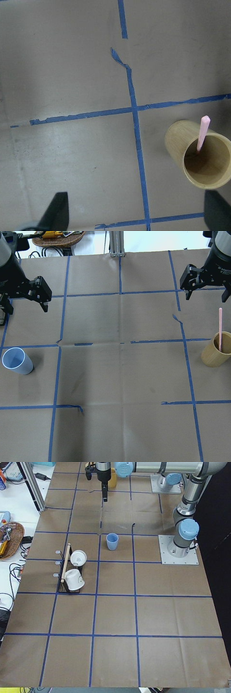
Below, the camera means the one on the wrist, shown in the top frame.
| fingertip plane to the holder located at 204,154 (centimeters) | 25 |
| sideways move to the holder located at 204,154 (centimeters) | right 15 |
